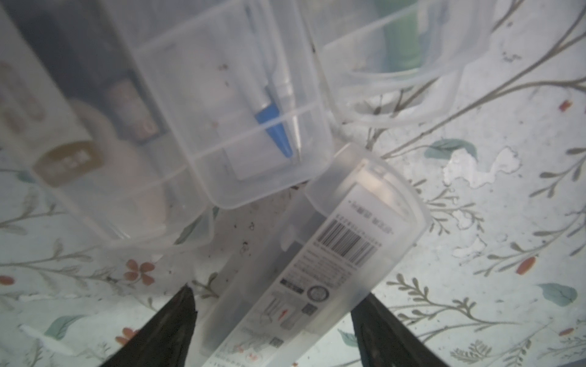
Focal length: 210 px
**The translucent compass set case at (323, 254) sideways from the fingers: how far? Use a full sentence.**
To be in line with the translucent compass set case at (323, 254), the fingertips should slide 0.6 inches right.

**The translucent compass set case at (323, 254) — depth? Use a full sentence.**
From the lens, the translucent compass set case at (323, 254) is about 2.9 inches away.

